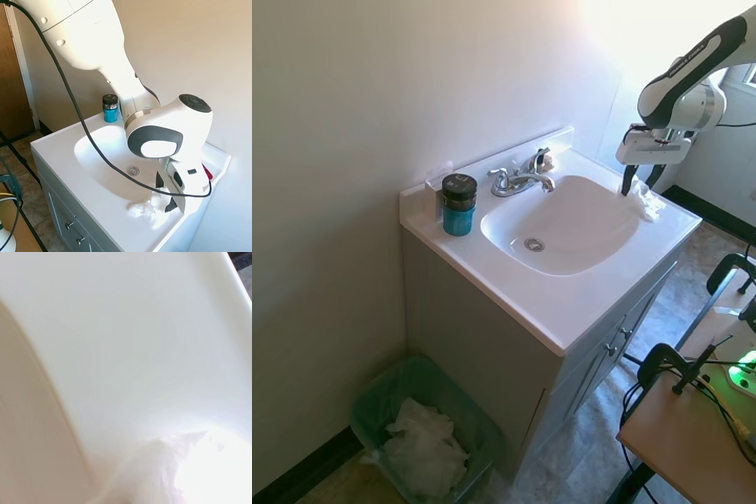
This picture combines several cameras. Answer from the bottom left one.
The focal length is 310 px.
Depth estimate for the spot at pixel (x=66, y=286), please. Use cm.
17.3 cm or so.
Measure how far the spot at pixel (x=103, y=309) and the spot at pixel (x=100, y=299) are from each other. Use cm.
approx 0.5 cm
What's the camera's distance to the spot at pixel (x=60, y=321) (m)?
Maybe 0.171 m.
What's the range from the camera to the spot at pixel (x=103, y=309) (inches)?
Its depth is about 6.8 in.
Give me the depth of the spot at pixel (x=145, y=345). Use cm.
I'd say 17.5 cm.
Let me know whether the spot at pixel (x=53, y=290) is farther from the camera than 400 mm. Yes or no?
no
